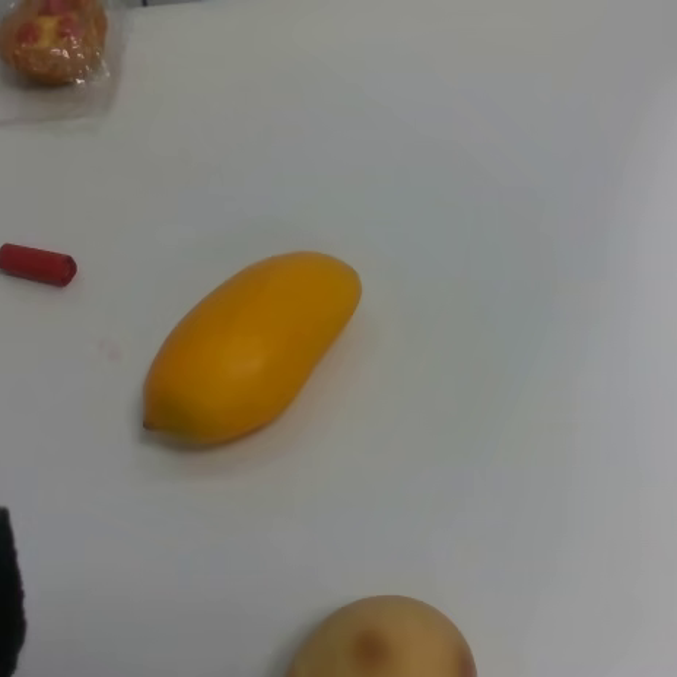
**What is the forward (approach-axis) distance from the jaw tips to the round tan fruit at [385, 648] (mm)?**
approx. 150 millimeters

